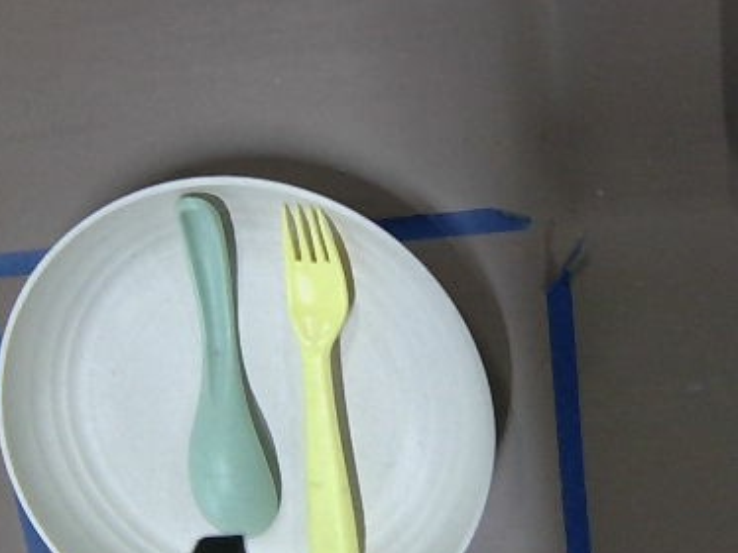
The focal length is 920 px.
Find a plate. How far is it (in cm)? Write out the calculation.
Location: (101, 341)
Edge pixels: (3, 346), (489, 480)
Apparent span = sqrt((489 - 3)**2 + (480 - 346)**2) = 504 px
Real span ~ 19.8 cm
Distance from the camera = focal length * real span / apparent span = 920 * 19.8 / 504 = 36.1 cm
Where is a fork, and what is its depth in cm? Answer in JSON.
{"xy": [311, 245], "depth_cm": 35.3}
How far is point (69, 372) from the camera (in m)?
0.38
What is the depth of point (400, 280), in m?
0.36
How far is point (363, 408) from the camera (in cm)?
38.2
